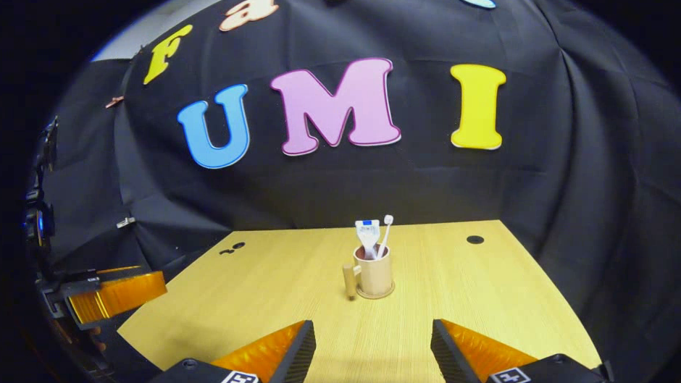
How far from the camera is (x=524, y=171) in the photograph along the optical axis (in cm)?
58.4

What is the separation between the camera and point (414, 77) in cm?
56.9

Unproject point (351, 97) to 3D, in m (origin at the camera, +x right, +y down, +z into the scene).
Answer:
(0.024, -0.312, 0.627)

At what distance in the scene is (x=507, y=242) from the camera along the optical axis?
1.756ft

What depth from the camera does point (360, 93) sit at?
24.29 inches

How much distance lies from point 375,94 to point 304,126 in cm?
23.6

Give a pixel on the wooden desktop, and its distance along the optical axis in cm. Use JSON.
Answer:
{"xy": [492, 297], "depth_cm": 35.5}

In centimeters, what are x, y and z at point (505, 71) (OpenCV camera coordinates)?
(47.4, -44.9, 48.3)

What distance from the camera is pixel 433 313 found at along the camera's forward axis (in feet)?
1.187

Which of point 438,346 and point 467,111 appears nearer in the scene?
point 438,346

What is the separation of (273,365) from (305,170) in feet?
2.316

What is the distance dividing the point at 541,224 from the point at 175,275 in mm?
1641

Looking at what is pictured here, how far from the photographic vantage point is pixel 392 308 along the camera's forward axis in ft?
1.331

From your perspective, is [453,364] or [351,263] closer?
[453,364]

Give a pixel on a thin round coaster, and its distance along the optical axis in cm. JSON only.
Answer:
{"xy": [377, 295], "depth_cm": 45.5}

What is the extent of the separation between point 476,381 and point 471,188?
0.718 meters

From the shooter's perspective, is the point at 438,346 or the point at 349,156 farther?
the point at 349,156

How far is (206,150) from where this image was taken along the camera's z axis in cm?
76.8

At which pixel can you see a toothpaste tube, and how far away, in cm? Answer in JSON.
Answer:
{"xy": [367, 235], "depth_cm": 46.4}

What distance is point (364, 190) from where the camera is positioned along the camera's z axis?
0.749 m
